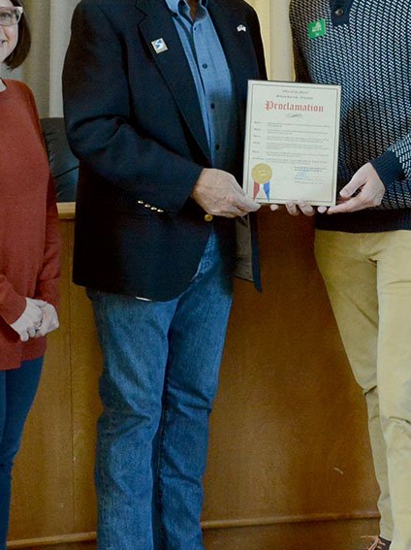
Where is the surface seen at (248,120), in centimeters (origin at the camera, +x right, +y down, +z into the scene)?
(9, -33, 221)

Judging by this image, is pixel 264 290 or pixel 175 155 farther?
pixel 264 290

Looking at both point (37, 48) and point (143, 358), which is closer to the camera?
point (143, 358)

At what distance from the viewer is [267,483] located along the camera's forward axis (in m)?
2.76

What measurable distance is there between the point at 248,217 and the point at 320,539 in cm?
98

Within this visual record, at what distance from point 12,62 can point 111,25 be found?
231 millimetres

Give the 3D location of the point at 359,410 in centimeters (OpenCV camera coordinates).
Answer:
(41, 36, 275)

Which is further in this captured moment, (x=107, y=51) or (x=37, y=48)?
(x=37, y=48)

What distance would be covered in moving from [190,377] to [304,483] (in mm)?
560

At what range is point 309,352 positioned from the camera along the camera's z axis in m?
2.71

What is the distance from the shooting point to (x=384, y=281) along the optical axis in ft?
7.62

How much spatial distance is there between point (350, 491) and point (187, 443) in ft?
1.87

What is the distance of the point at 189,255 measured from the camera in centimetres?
224

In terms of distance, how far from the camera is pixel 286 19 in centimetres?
453

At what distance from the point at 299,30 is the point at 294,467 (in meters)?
1.14

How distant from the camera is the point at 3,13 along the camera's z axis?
6.77 feet

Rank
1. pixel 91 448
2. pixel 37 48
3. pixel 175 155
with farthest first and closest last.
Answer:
pixel 37 48, pixel 91 448, pixel 175 155

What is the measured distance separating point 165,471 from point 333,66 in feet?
3.38

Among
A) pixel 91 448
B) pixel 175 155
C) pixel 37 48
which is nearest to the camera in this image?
pixel 175 155

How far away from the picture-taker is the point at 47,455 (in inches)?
102

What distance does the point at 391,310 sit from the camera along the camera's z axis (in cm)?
231

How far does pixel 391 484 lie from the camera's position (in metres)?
2.34

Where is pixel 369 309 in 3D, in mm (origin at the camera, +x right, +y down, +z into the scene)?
(388, 82, 2438)
